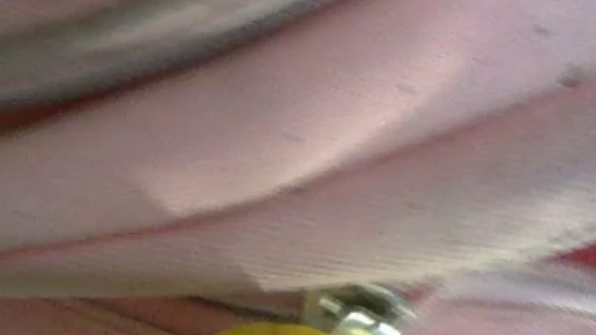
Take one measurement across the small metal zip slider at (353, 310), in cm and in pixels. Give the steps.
Real span: about 1.4 cm
Opposite edges: (305, 294), (403, 327)
Span in pixels = sqrt((403 - 305)^2 + (327 - 294)^2) = 103 px
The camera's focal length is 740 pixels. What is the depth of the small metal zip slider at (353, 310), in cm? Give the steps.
Depth = focal length * real span / span in pixels = 740 * 1.4 / 103 = 10.1 cm
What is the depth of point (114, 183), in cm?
9.0
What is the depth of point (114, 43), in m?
0.091
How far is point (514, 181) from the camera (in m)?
0.090
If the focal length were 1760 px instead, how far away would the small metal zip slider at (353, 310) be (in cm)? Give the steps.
Depth = focal length * real span / span in pixels = 1760 * 1.4 / 103 = 23.9 cm
